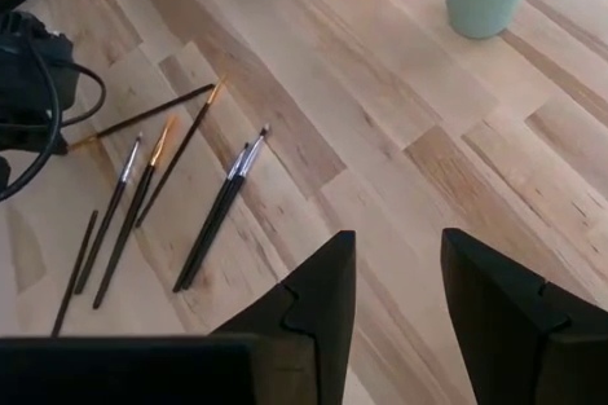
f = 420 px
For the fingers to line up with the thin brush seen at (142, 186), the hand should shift 21.4 cm left.
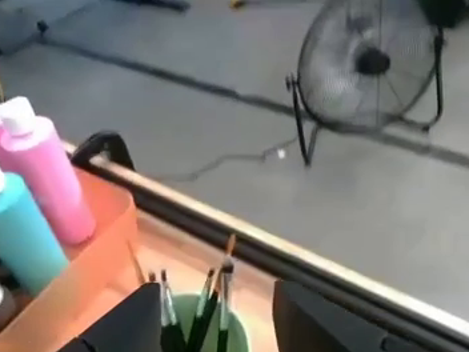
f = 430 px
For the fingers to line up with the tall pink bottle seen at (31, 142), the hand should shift 14.3 cm left.
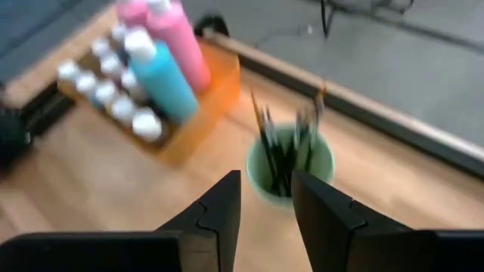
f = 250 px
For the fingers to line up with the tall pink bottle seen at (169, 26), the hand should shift 10.8 cm left.
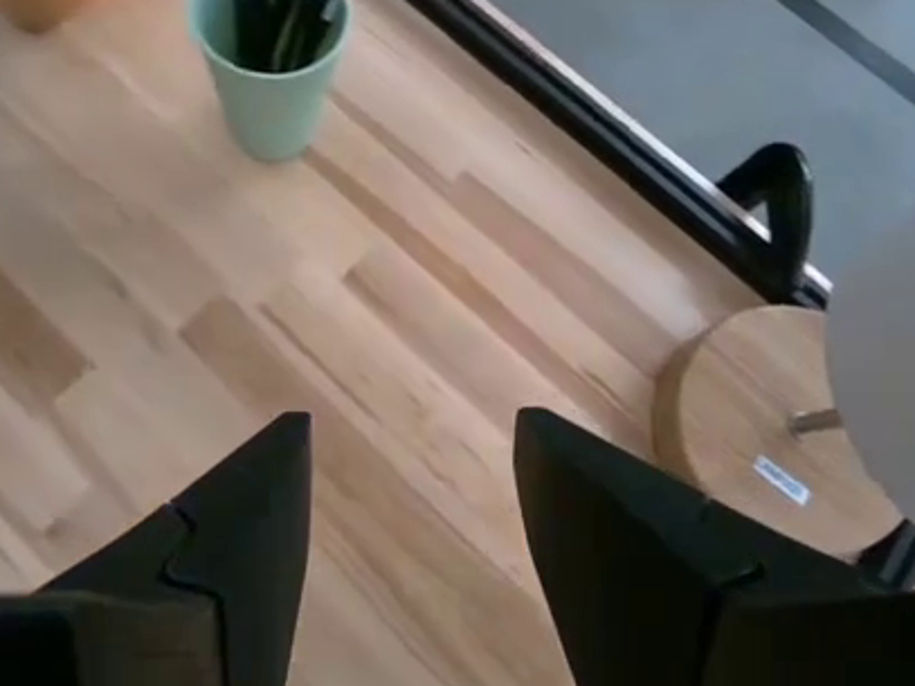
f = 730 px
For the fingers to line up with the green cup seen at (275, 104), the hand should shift 5.3 cm left.
